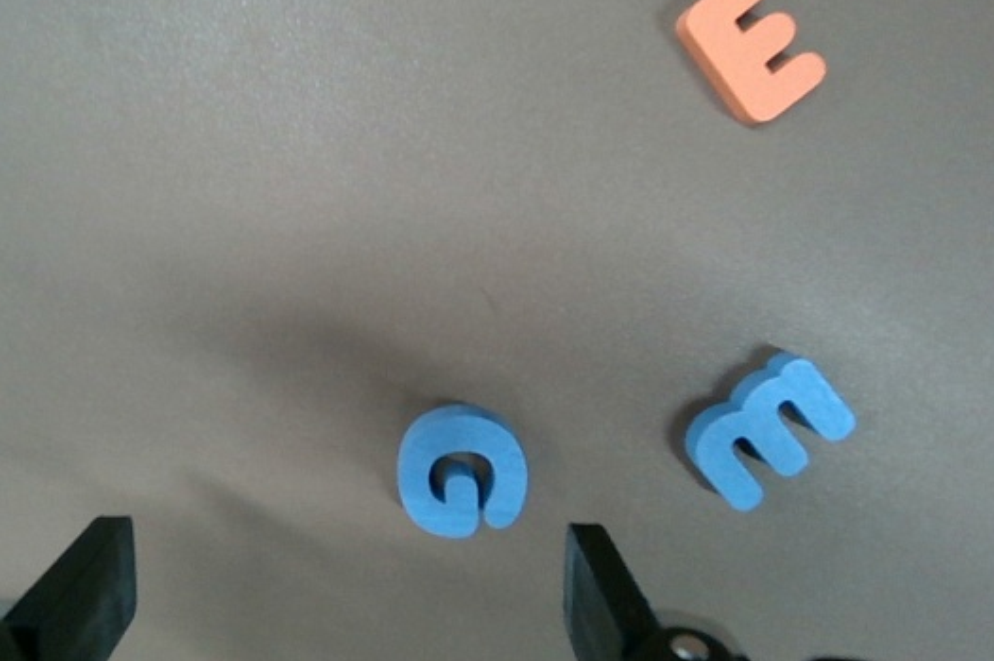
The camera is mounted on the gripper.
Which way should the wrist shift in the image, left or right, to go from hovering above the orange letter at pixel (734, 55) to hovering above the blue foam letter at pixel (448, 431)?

Left

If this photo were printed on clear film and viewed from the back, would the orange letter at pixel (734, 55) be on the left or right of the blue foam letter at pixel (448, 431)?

Left

